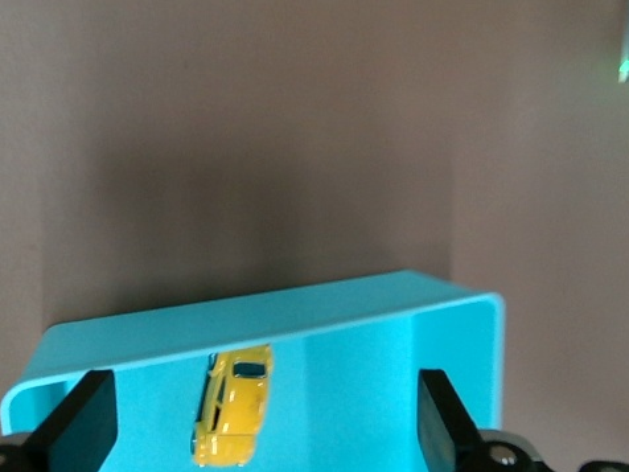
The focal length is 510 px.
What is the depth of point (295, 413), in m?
0.41
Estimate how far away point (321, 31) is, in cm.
39.0
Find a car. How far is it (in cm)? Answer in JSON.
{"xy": [234, 407], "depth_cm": 33.6}
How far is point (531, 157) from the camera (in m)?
0.48
